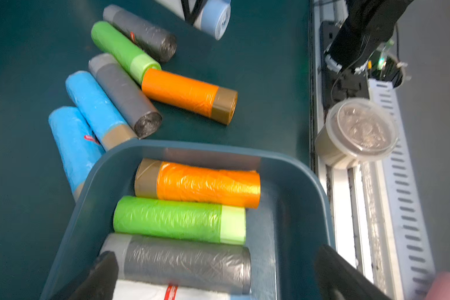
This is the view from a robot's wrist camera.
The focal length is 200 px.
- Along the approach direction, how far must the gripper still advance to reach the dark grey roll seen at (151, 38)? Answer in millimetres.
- Approximately 313 mm.
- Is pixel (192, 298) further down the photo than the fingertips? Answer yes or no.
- Yes.
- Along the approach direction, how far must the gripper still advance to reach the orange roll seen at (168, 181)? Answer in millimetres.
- Approximately 122 mm.
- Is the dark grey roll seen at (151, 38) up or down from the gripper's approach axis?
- In the tool frame, pointing straight at the dark grey roll seen at (151, 38) requires the gripper to move up.
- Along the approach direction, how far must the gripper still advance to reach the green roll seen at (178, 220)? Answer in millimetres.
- Approximately 92 mm.
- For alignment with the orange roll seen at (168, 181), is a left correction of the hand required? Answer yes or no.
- yes
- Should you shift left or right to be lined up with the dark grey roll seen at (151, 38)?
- It's left for the dark grey roll seen at (151, 38).
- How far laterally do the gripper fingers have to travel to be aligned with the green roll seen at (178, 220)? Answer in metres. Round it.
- Estimate: 0.04 m left.
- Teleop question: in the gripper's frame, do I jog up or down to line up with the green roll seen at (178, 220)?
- In the end effector's frame, pointing straight at the green roll seen at (178, 220) requires the gripper to move down.
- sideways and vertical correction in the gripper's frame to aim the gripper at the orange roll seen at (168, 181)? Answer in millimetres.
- The in-plane displacement from the gripper axis to the orange roll seen at (168, 181) amounts to 51 mm left and 57 mm down.
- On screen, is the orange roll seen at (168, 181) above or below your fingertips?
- In the photo, the orange roll seen at (168, 181) is above the fingertips.
